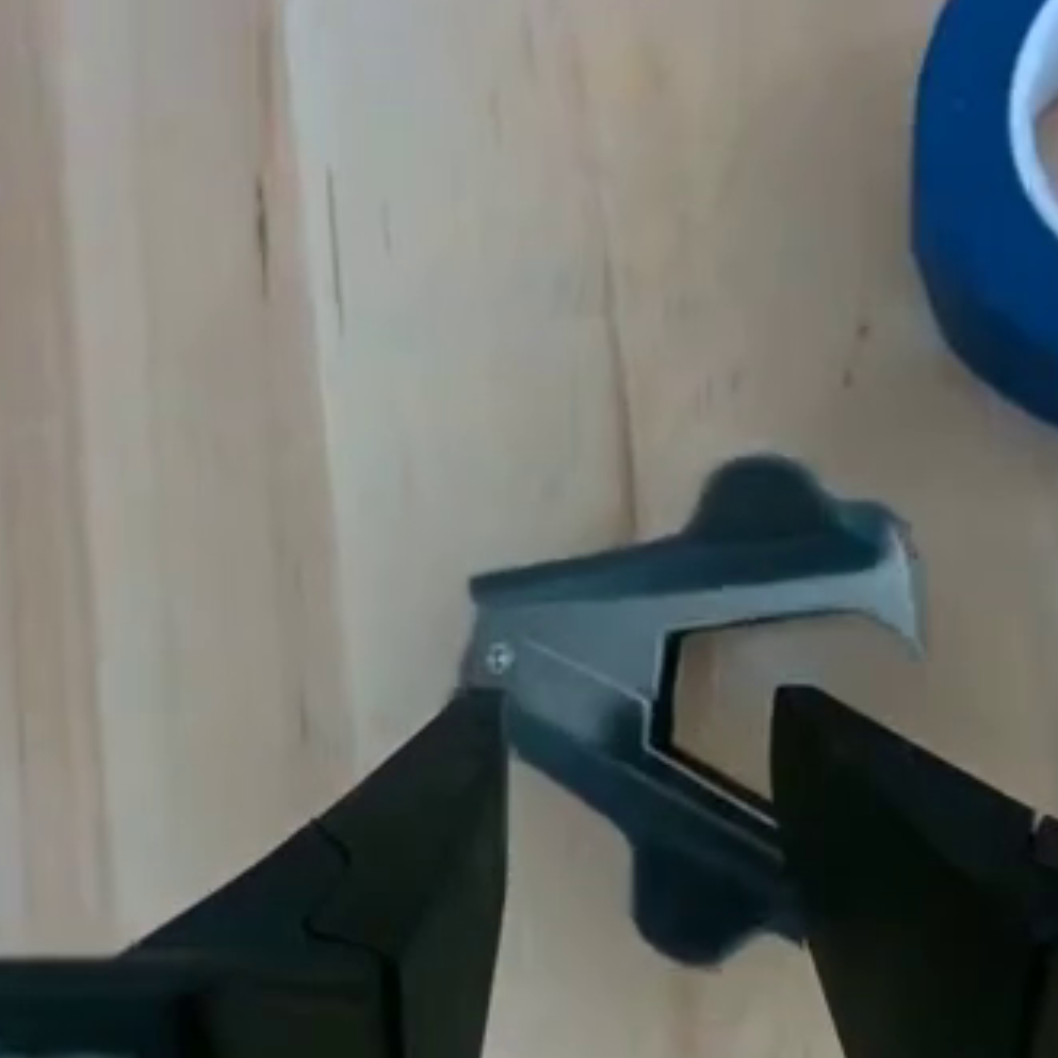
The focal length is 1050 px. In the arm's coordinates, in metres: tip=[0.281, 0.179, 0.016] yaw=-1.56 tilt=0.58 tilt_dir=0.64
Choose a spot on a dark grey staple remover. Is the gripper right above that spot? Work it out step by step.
Dark grey staple remover: at (589, 663)
Going straight down, the gripper lands at: (682, 740)
Offset right in the image ~ -0.011 m
Offset up in the image ~ 0.008 m
Image right, in the arm's axes = (cos(yaw), sin(yaw)) = (cos(-1.56), sin(-1.56)) = (0.011, -1.000)
Image up, in the arm's axes = (-sin(yaw), cos(yaw)) = (1.000, 0.011)
Move = offset right * image right + offset up * image up = -0.011 * (0.011, -1.000) + 0.008 * (1.000, 0.011) = (0.008, 0.011) m
Target = tip + move = (0.281, 0.179) + (0.008, 0.011) = (0.289, 0.190) m
Length of the move = sqrt(0.008**2 + 0.011**2) = 0.014 m
Lined up (within 0.02 m)? 0.014 < 0.02, so yes
